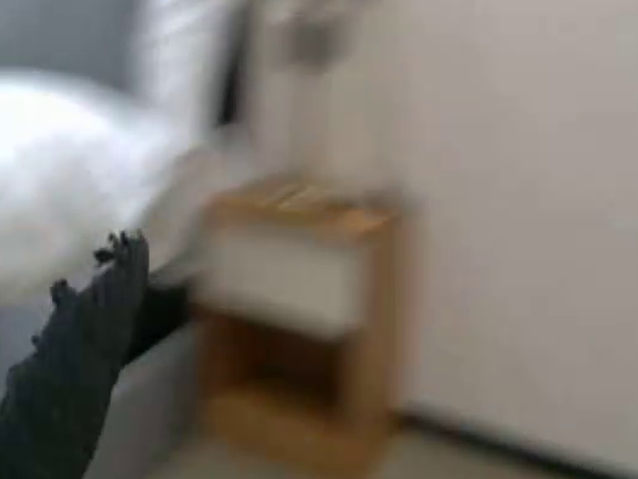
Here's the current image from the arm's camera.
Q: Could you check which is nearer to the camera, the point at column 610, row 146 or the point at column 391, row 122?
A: It looks like the point at column 610, row 146 is nearer.
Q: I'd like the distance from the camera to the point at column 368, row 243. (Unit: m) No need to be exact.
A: The point at column 368, row 243 sits about 1.2 metres away.
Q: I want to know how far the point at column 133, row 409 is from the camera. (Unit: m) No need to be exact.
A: Estimated at 1.2 metres.
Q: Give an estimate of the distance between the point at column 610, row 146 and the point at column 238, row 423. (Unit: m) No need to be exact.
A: Straight line: 0.9 metres.
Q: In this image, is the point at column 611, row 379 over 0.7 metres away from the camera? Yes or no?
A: Yes.
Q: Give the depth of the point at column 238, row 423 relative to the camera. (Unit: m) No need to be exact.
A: Its depth is about 1.4 metres.
